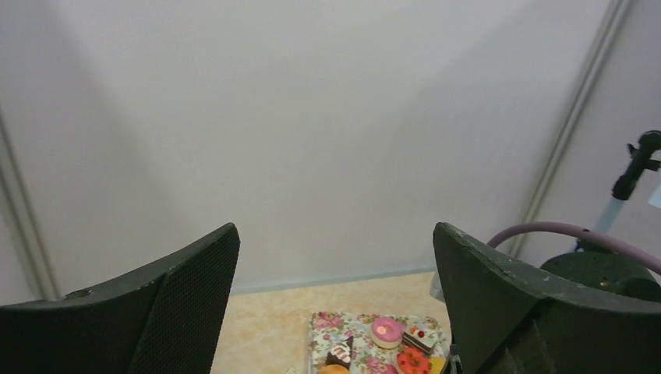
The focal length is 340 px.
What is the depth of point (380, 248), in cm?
90.0
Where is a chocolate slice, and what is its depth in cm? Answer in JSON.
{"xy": [338, 358], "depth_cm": 62.9}
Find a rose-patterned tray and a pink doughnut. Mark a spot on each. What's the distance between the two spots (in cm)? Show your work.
Rose-patterned tray: pixel (334, 326), depth ≈ 73.1 cm
Pink doughnut: pixel (387, 327), depth ≈ 70.9 cm
Offset in the image plane ≈ 11.2 cm
Depth offset = 73.1 − 70.9 = 2.2 cm
Straight-line distance = √(offset in the image plane² + depth offset²) = √(11.2² + 2.2²) = 11.4 cm
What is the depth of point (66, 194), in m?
0.610
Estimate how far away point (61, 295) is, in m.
0.692
